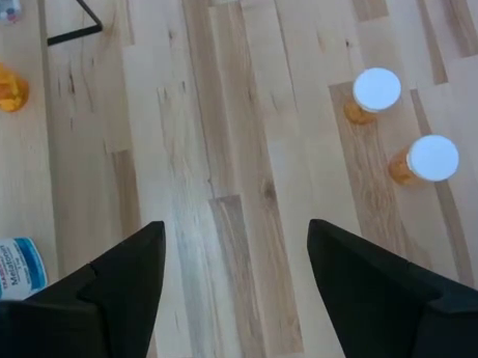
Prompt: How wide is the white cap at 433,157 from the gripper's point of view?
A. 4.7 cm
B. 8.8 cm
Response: A

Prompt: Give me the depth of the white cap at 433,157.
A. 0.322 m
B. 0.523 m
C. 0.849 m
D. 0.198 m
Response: A

